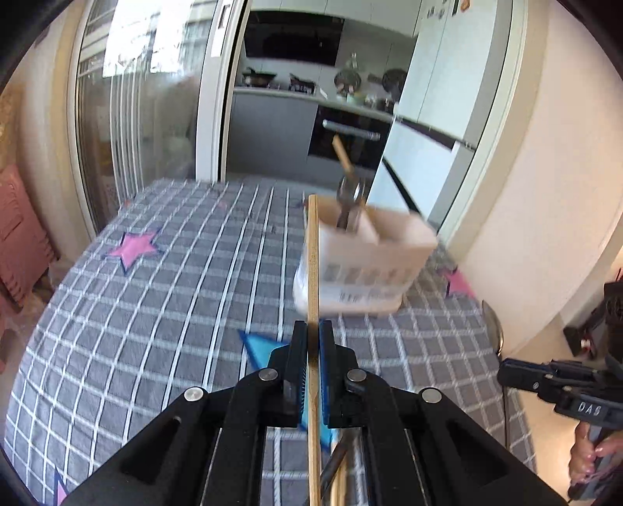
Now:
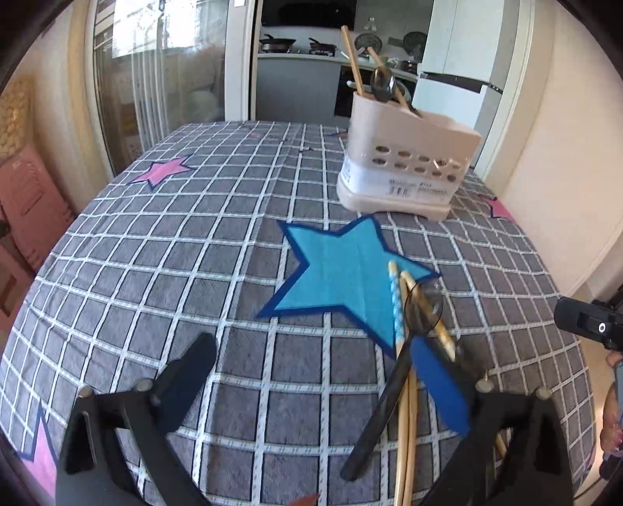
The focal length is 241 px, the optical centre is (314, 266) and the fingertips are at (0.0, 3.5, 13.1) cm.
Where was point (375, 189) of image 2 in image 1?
[326, 299]
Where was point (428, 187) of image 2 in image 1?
[377, 292]
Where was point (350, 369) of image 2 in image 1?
[295, 461]
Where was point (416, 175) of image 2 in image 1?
[366, 285]
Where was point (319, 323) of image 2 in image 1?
[271, 429]
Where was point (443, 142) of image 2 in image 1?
[394, 258]
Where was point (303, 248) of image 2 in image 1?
[259, 360]
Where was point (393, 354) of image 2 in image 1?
[329, 451]
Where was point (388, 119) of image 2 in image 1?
[341, 246]
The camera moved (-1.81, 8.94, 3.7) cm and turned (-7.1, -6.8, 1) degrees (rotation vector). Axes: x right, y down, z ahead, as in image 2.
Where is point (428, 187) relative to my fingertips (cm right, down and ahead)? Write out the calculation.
In image 1: (377, 292)
Lens distortion: too large to triangulate
Depth ≈ 25.1 cm
Right of the camera ≈ 13.4 cm
Down from the camera ≈ -9.3 cm
Offset = (right, down, depth) - fingertips = (13.4, -9.3, 25.1) - (0.0, 3.5, 13.1) = (13.4, -12.8, 12.0) cm
Would closing now pinch that exact spot? no
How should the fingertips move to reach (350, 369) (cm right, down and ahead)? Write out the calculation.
In image 1: (295, 461)
Lens distortion: too large to triangulate
Depth ≈ 15.3 cm
Right of the camera ≈ 2.5 cm
Down from the camera ≈ 7.1 cm
Offset = (right, down, depth) - fingertips = (2.5, 7.1, 15.3) - (0.0, 3.5, 13.1) = (2.5, 3.6, 2.2) cm
Would closing now pinch that exact spot? no
